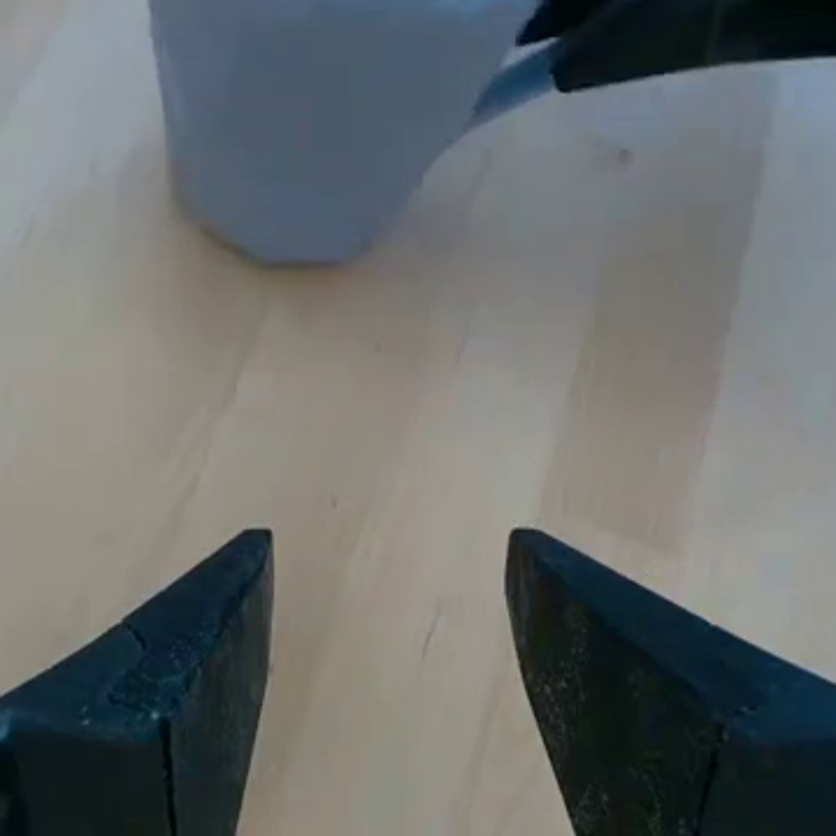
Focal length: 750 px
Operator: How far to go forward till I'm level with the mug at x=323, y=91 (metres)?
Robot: 0.070 metres
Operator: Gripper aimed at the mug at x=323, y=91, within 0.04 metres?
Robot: No
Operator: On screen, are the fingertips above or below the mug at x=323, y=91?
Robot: Below
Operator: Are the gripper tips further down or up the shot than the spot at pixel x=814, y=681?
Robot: Up
